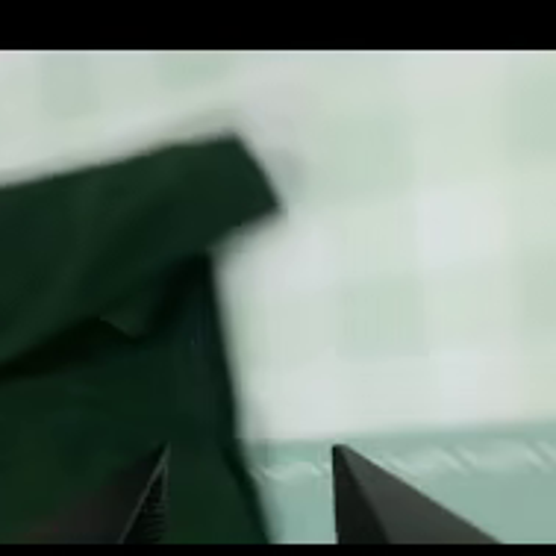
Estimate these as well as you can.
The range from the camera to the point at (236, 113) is 0.352 metres.
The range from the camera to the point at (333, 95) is 0.333 metres.
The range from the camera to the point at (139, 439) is 0.381 metres.
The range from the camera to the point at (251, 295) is 0.361 metres.
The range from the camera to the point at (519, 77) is 0.304 metres.
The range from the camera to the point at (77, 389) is 0.386 metres.
